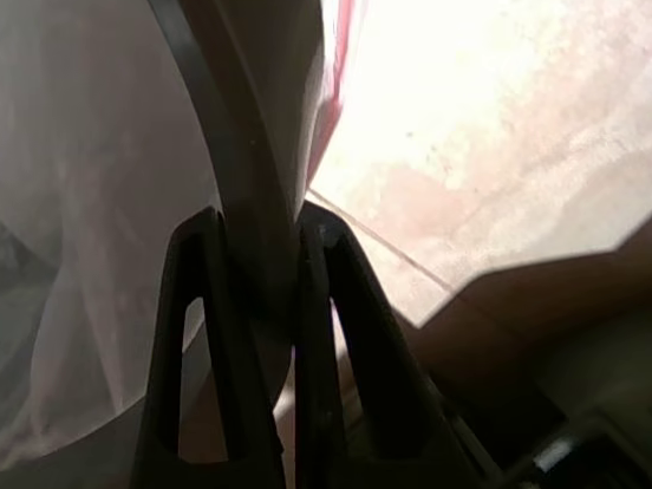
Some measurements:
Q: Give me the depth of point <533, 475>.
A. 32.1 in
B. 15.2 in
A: B
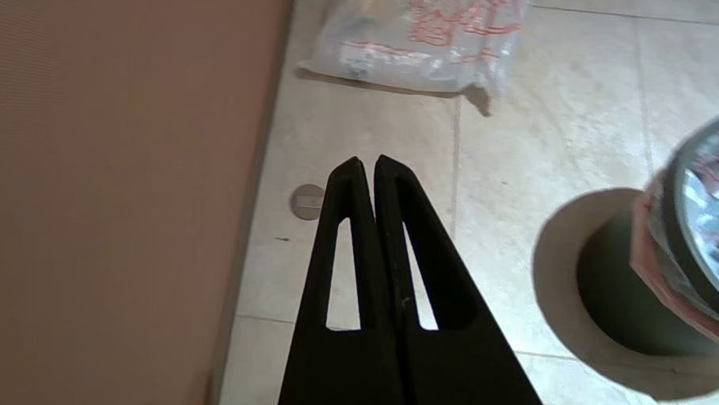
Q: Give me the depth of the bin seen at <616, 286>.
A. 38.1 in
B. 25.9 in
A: B
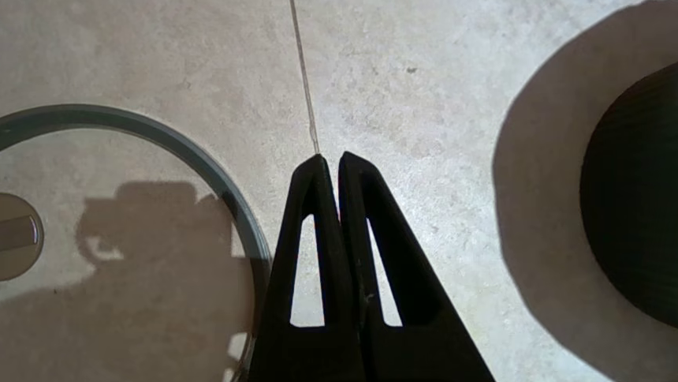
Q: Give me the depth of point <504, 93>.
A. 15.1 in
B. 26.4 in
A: A
